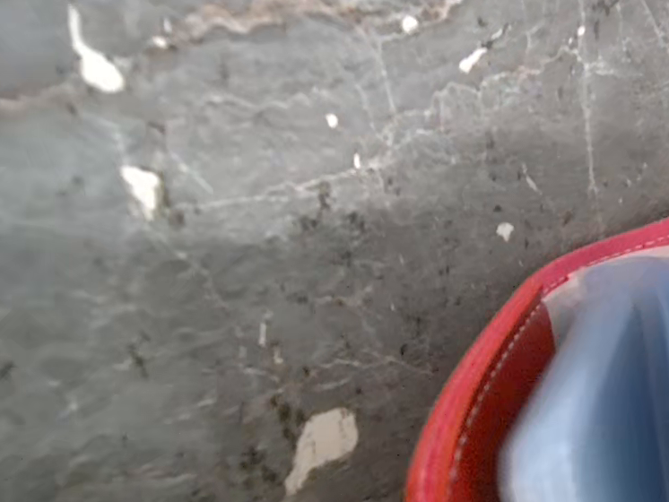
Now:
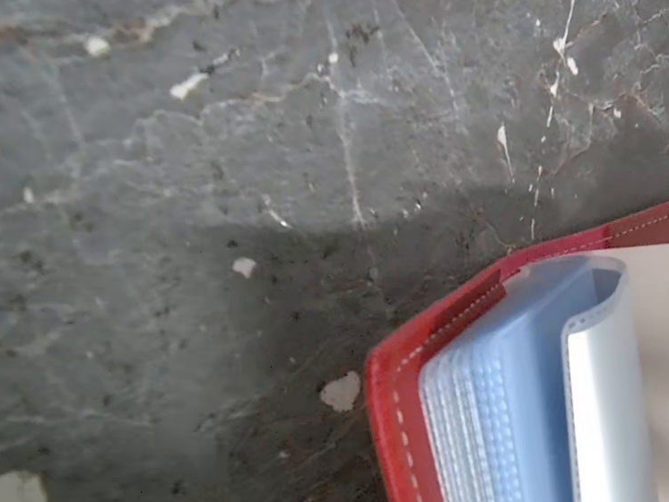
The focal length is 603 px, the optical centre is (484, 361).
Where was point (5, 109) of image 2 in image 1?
[345, 83]
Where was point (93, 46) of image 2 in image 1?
[407, 24]
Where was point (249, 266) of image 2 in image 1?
[509, 231]
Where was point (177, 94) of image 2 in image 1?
[464, 68]
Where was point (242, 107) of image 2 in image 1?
[511, 79]
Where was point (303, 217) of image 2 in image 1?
[551, 185]
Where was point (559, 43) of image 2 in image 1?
out of view
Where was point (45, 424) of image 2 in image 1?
[360, 367]
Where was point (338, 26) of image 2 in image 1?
[586, 0]
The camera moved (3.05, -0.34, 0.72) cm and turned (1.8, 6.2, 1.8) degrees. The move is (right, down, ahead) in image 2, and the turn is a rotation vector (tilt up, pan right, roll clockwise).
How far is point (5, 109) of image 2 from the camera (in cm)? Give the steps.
Match in image 1: (345, 83)
Lens distortion: small, but non-square pixels can throw off triangulation
Depth by eye ≈ 7.6 cm
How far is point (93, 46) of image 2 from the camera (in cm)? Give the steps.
Match in image 1: (407, 24)
Lens distortion: small, but non-square pixels can throw off triangulation
Depth by eye ≈ 8.2 cm
